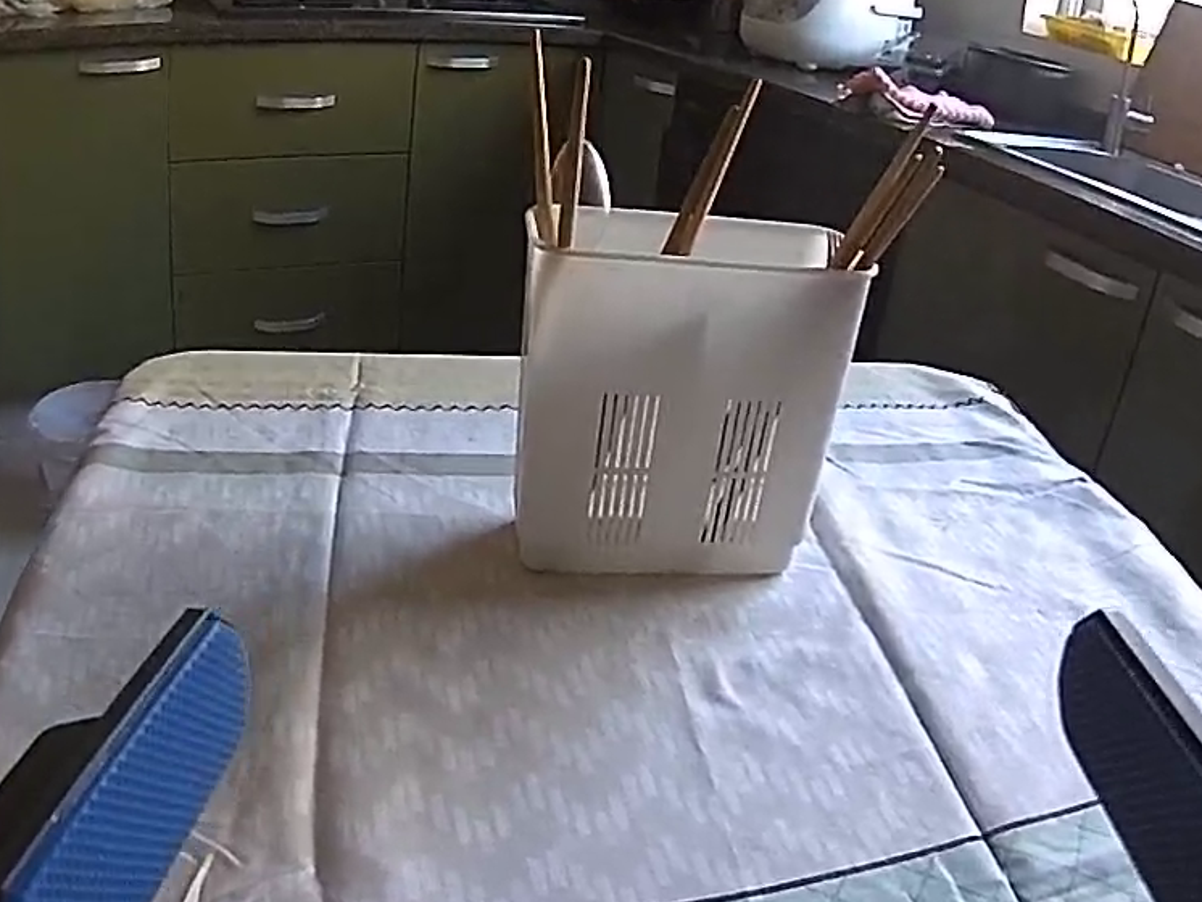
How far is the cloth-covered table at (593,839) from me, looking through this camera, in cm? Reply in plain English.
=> In camera coordinates, the cloth-covered table at (593,839) has a depth of 30.9 cm.
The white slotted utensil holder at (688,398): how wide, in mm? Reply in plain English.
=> The true width of the white slotted utensil holder at (688,398) is 137 mm.
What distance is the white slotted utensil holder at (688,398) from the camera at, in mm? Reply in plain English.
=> Relative to the camera, the white slotted utensil holder at (688,398) sits at a depth of 415 mm.
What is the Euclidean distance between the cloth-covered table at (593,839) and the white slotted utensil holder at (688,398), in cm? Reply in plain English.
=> The white slotted utensil holder at (688,398) lies at a distance from the cloth-covered table at (593,839) of about 18.4 cm.
